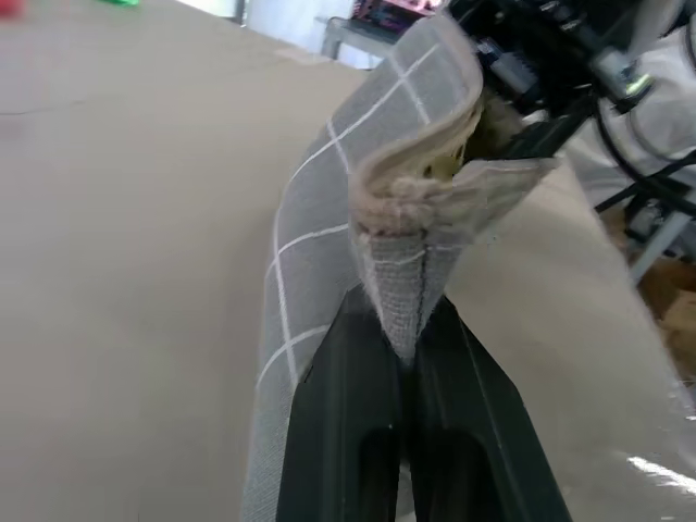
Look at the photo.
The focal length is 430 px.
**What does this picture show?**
A dark gripper holds up a grey fabric item with white crossing lines above a plain beige surface, with cables and equipment in the background.

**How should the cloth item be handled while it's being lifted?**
Keep a firm pinch on its edge and lift slowly so the fabric doesn't slip or snag.

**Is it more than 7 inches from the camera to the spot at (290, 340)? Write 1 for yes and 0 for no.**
0

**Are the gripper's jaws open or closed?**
They are closed, pinching the edge of some fabric.

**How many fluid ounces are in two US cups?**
Two US cups hold 16 US fluid ounces.

